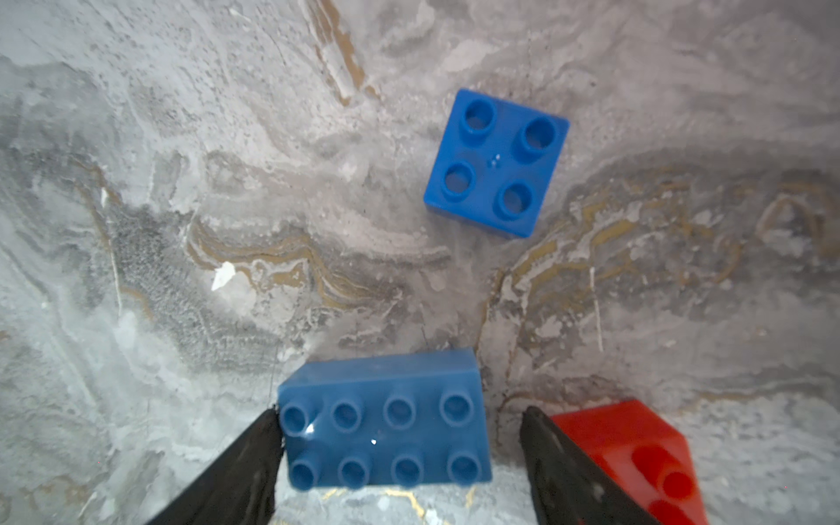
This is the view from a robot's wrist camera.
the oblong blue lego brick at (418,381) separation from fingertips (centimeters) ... 2
